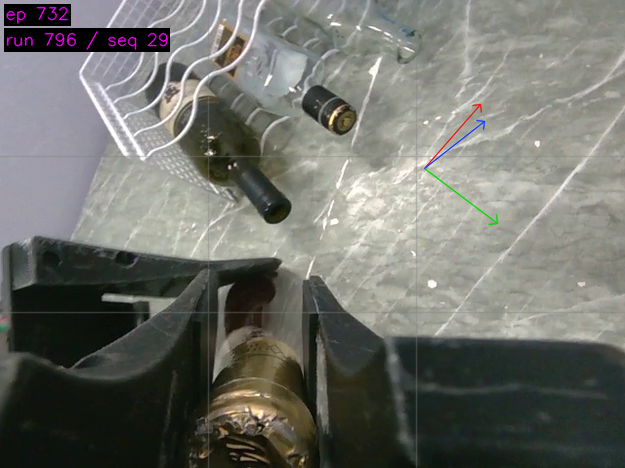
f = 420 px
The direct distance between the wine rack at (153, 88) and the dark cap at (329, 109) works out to 26.1 centimeters.
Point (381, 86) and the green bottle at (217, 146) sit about 17.6 centimeters from each other.
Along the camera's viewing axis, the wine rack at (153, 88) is 50.6 centimeters out.
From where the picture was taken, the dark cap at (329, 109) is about 36.9 centimeters away.
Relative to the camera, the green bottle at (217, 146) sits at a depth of 43.4 centimeters.
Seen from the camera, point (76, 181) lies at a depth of 71.7 centimeters.
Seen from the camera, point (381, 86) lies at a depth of 42.4 centimeters.
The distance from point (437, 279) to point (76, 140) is 65.6 centimeters.
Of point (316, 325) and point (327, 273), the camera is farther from point (327, 273).
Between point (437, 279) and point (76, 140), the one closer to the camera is point (437, 279).
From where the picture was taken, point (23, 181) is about 65.1 centimeters away.
